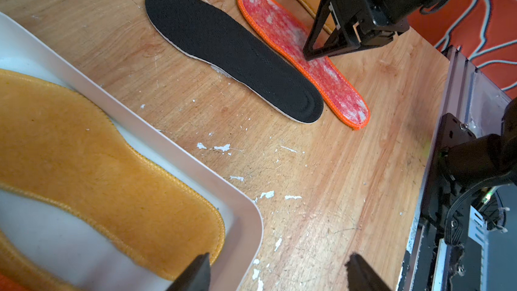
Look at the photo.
With the gripper as reference, the black felt insole located at (x=200, y=30) sits to the left.
Centering the claw on the red-and-white mottled insole located at (x=276, y=25) means moving it 1 mm right and 101 mm up.
Depth-wise, along the approach, the black felt insole located at (x=200, y=30) lies in front of the fingers by 211 mm.
The forward distance from the fingertips along the tool axis to the red-and-white mottled insole located at (x=276, y=25) is 262 mm.
